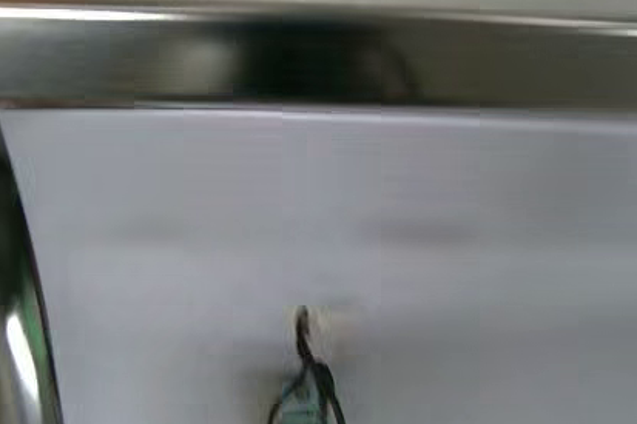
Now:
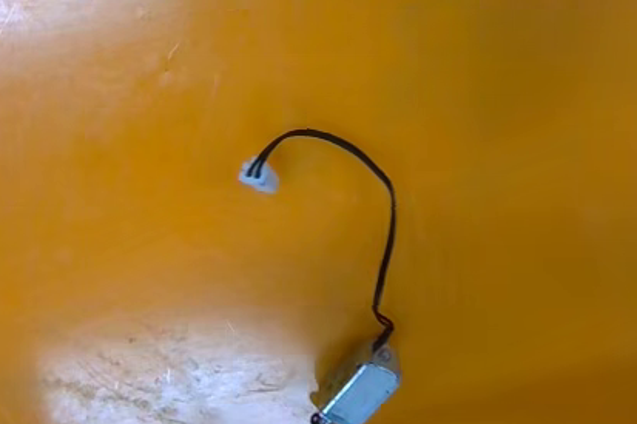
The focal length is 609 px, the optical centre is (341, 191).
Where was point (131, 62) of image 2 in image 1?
out of view
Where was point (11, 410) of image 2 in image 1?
out of view
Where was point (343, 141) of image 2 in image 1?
out of view
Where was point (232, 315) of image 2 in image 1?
out of view
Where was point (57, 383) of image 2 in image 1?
out of view
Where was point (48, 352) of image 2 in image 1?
out of view
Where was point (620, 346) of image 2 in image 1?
out of view
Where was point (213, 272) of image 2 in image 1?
out of view
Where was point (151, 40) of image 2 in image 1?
out of view
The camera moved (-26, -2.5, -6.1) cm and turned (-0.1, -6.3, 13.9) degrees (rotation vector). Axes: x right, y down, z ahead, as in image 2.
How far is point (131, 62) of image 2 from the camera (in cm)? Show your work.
Match in image 1: out of view, so can't triangulate
Depth by eye ≈ 12.1 cm
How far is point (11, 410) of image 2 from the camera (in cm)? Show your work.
Match in image 1: out of view, so can't triangulate
Depth by eye ≈ 14.9 cm
